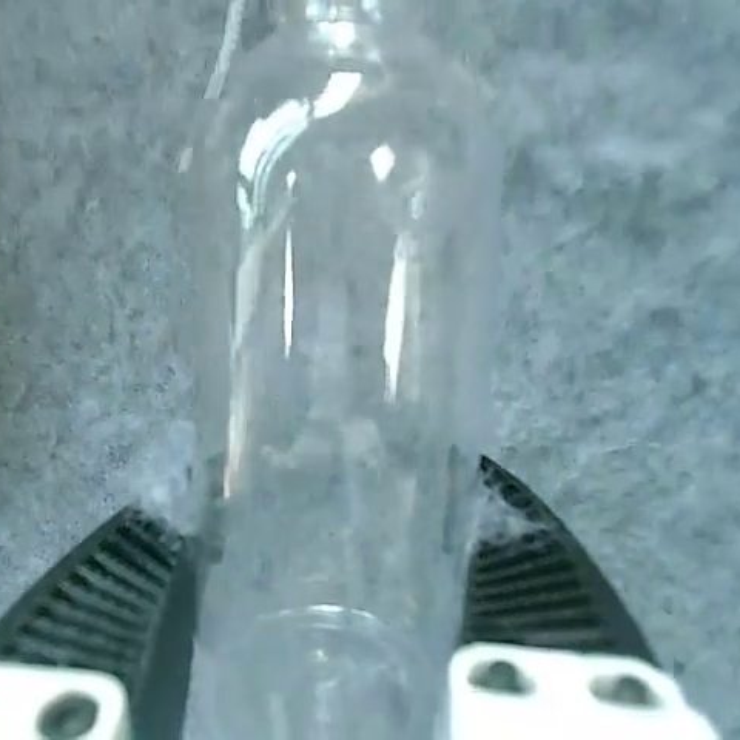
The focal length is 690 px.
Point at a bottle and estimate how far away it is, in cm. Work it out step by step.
Position in the image: (343, 176)
Endpoints: (195, 370), (489, 370)
Size in pixels = 489 - 195 = 294 px
Actual size ≈ 7.0 cm
Depth = focal length × actual size / size in pixels = 690 × 7.0 / 294 = 16.4 cm
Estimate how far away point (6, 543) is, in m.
0.197
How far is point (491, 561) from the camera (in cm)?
9.8
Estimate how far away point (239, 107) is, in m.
0.165
